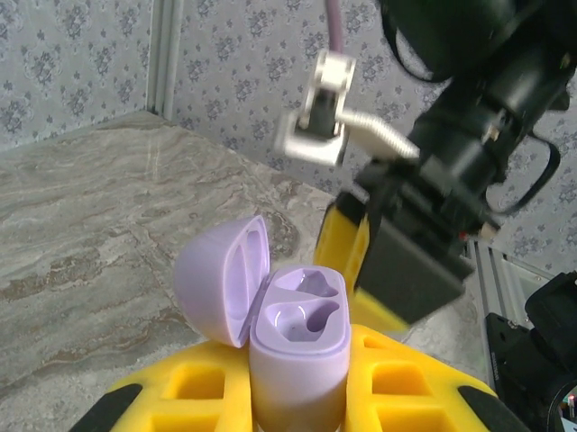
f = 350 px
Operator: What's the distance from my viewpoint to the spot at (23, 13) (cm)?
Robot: About 47.6cm.
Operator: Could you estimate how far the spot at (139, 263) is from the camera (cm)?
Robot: Its depth is about 41.2cm.
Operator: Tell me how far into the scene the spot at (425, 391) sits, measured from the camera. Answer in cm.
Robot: I'd estimate 6.3cm.
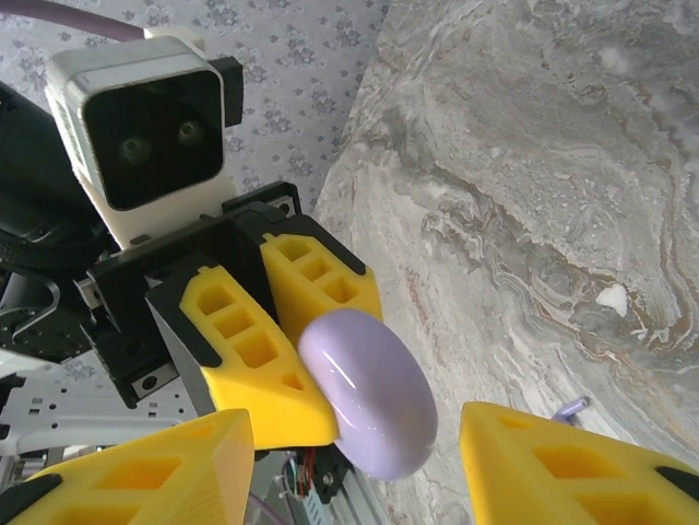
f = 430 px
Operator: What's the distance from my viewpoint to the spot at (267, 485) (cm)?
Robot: About 67.6cm.
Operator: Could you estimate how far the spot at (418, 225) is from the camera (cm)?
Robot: Its depth is about 47.6cm.
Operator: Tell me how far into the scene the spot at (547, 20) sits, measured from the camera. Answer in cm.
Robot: I'd estimate 37.6cm.
